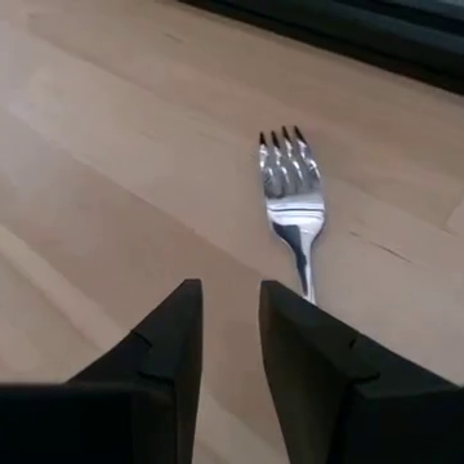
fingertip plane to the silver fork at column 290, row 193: 68 millimeters
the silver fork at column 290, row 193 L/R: right
